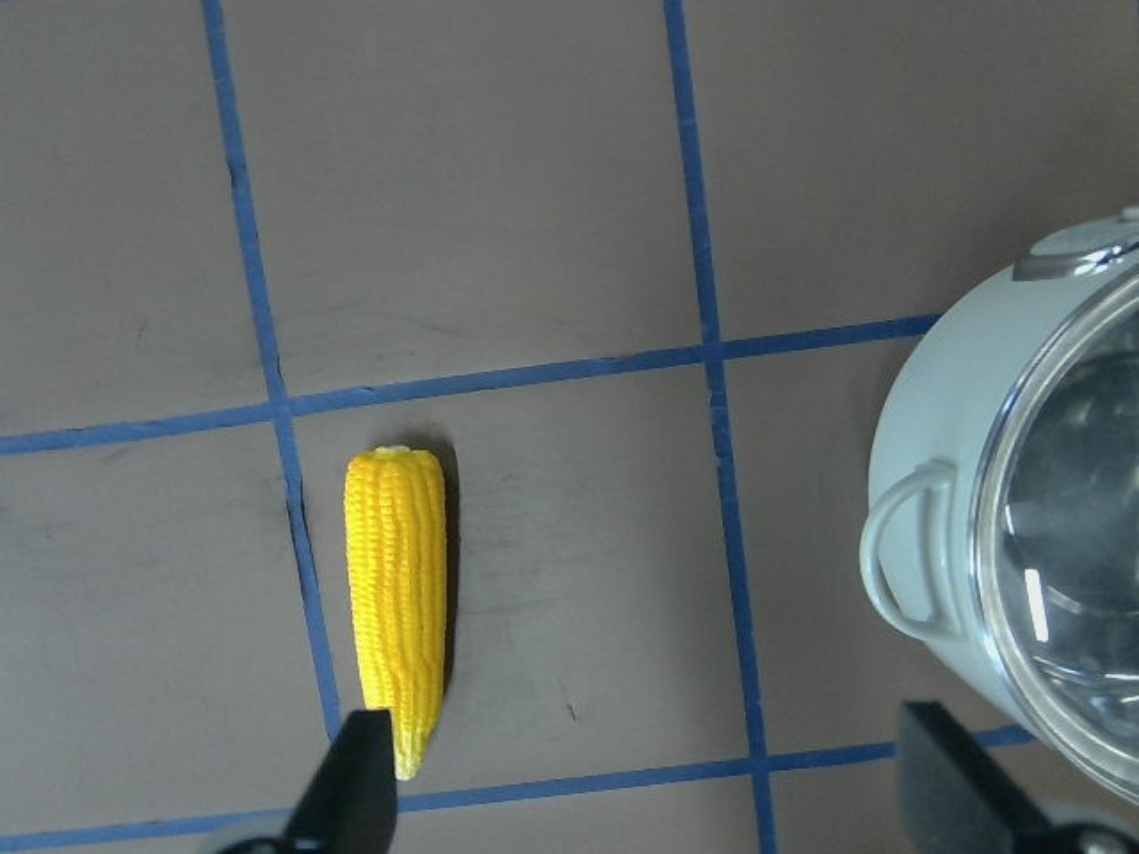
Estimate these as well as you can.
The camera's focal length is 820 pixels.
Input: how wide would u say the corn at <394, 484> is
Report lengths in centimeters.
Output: about 4.8 centimeters
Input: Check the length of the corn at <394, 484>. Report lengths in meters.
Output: about 0.184 meters
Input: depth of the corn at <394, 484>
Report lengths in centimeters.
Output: about 41.6 centimeters
